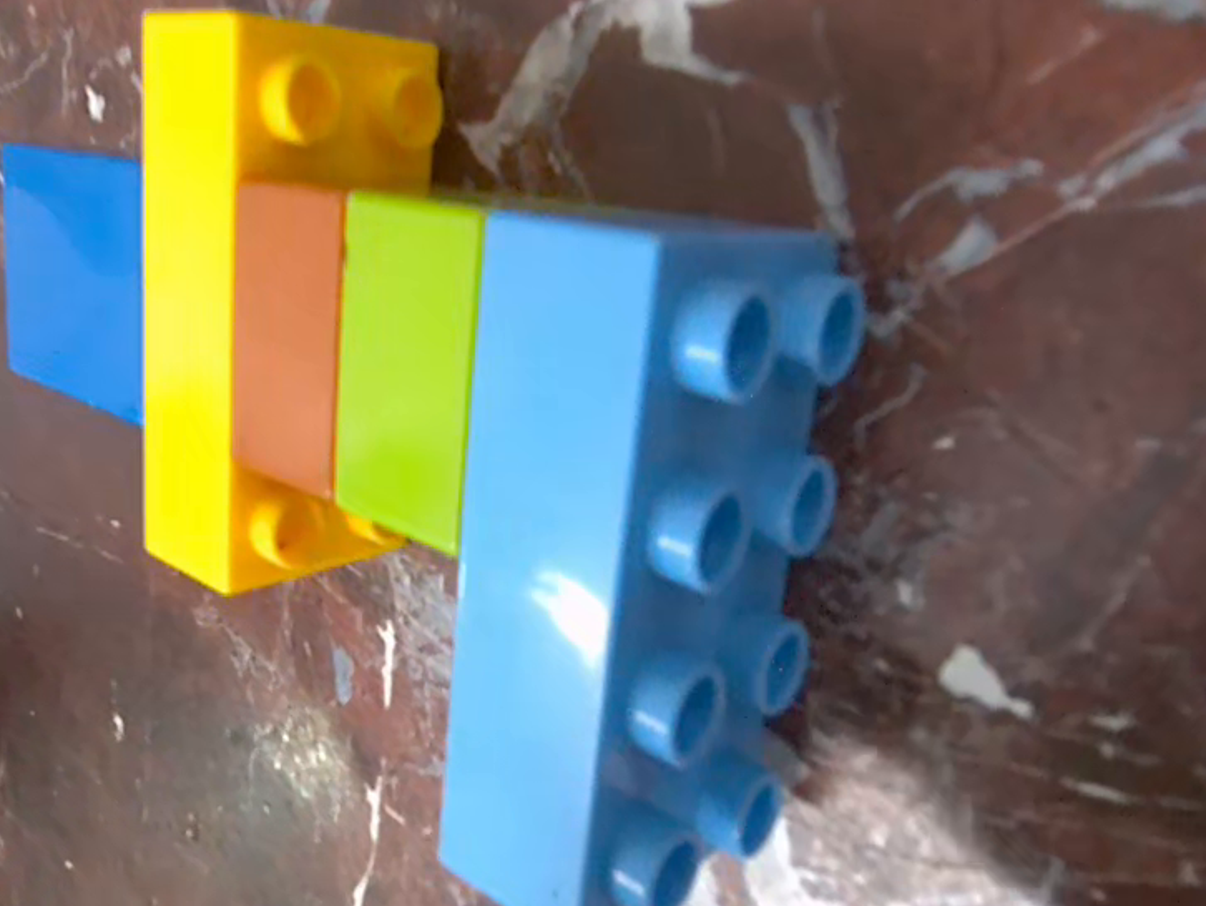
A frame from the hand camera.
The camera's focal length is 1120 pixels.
The Euclidean distance from the top blue brick at (665, 339) to the green brick at (411, 283) measures 2.9 cm.
The longest visible dimension of the green brick at (411, 283) is 3.2 cm.
From the lens, the green brick at (411, 283) is about 11.0 cm away.
